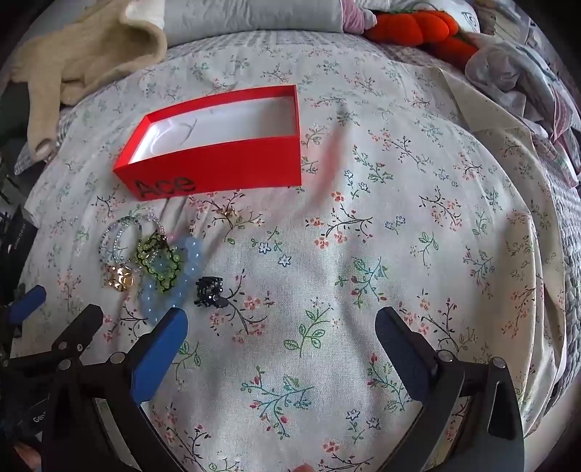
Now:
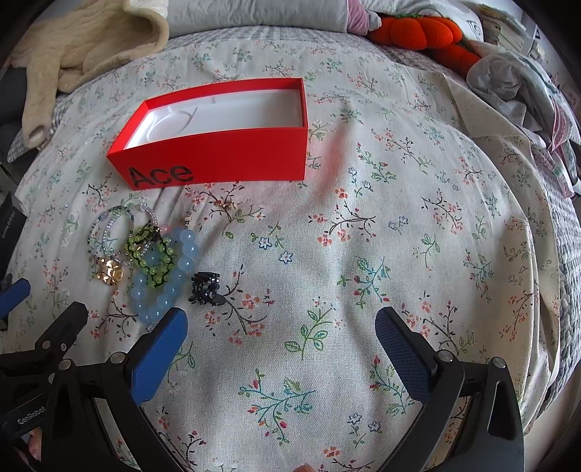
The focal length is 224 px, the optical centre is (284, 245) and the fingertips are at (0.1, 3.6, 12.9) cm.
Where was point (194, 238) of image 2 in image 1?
[198, 245]
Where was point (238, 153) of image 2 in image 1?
[236, 163]
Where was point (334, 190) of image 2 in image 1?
[330, 194]
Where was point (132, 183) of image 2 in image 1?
[139, 194]
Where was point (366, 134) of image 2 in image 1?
[363, 136]
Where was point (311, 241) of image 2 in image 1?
[308, 244]
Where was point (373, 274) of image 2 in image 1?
[370, 274]
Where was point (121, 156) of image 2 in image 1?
[127, 170]
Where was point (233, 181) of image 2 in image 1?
[234, 189]
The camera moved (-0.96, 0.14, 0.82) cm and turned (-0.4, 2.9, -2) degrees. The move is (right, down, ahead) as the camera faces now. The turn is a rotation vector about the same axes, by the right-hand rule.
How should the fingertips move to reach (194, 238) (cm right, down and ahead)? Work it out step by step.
Same point in image 1: (198, 245)
Lens distortion: small
Corrected for the turn = (198, 245) rotated by (0.4, -2.9, 2) degrees = (185, 240)
Parallax in x = 185 - 194 = -9 px, too small to triangulate
Depth ~ 16.3 cm
Right of the camera ~ -6.9 cm
Down from the camera ~ -0.5 cm
From the fingertips = (right, down, depth) - fingertips = (-6.9, -0.5, 16.3) - (0.1, 3.6, 12.9) = (-7.0, -4.1, 3.4) cm
Between the fingers? no
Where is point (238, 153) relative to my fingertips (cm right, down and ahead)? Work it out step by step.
Same point in image 1: (236, 163)
Lens distortion: small
Corrected for the turn = (236, 163) rotated by (0.4, -2.9, 2) degrees = (227, 158)
Parallax in x = 227 - 238 = -11 px
Pixels from centre = 227 - 284 = -57 px
Depth = (focal length * move right - pixels from centre * move ahead) / parallax = (224 * (-0.96) - (-57) * 0.82) / (-11) = (-215.04 - (-46.74)) / (-11) = -168.3 / (-11) = 15.3 cm
Right of the camera ~ -3.4 cm
Down from the camera ~ -6.8 cm
From the fingertips = (right, down, depth) - fingertips = (-3.4, -6.8, 15.3) - (0.1, 3.6, 12.9) = (-3.5, -10.4, 2.4) cm
Between the fingers? no
